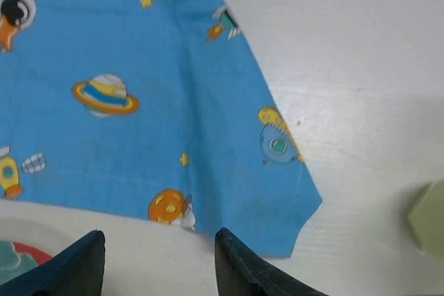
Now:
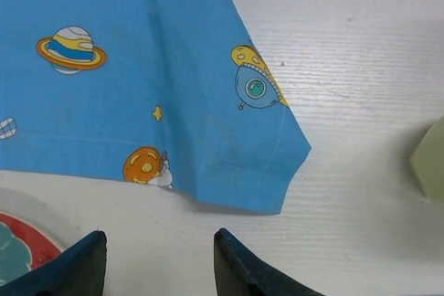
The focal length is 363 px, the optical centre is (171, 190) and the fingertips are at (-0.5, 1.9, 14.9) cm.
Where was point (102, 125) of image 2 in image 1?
[130, 166]
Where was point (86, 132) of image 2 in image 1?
[114, 171]
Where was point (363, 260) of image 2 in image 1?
out of view
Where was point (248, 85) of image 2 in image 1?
[271, 142]
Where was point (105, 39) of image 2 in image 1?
[138, 88]
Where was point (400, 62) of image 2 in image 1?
[400, 130]
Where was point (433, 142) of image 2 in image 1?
[431, 202]
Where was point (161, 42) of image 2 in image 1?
[191, 96]
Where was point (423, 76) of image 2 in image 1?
[418, 143]
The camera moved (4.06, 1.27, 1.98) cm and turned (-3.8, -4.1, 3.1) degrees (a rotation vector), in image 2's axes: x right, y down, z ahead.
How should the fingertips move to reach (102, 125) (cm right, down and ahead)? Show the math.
Same point in image 1: (130, 166)
Lens distortion: small
Corrected for the turn = (130, 166) rotated by (3.8, 4.1, -3.1) degrees = (154, 143)
Disparity in x = 154 − 102 = 52 px
Pixels from centre = 154 − 171 = -17 px
Depth = (focal length × move right − pixels from centre × move ahead) / disparity = (363 × 4.06 − (-17) × 1.98) / 52 = (1473.78 − (-33.66)) / 52 = 1507.44 / 52 = 29.0 cm
Right of the camera = (x − centre x) × depth / focal length = (102 − 171) × 29.0 / 363 = -5.5 cm
Down from the camera = (y − centre y) × depth / focal length = (125 − 190) × 29.0 / 363 = -5.2 cm
Offset = (right, down, depth) − fingertips = (-5.5, -5.2, 29.0) − (-0.5, 1.9, 14.9) = (-5.0, -7.1, 14.1) cm
Would closing now pinch that exact spot? no
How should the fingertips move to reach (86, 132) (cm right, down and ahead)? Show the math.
Same point in image 1: (114, 171)
Lens distortion: small
Corrected for the turn = (114, 171) rotated by (3.8, 4.1, -3.1) degrees = (139, 149)
Disparity in x = 139 − 86 = 53 px
Pixels from centre = 139 − 171 = -32 px
Depth = (focal length × move right − pixels from centre × move ahead) / disparity = (363 × 4.06 − (-32) × 1.98) / 53 = (1473.78 − (-63.36)) / 53 = 1537.14 / 53 = 29.0 cm
Right of the camera = (x − centre x) × depth / focal length = (86 − 171) × 29.0 / 363 = -6.8 cm
Down from the camera = (y − centre y) × depth / focal length = (132 − 190) × 29.0 / 363 = -4.6 cm
Offset = (right, down, depth) − fingertips = (-6.8, -4.6, 29.0) − (-0.5, 1.9, 14.9) = (-6.3, -6.5, 14.1) cm
Would closing now pinch that exact spot? no
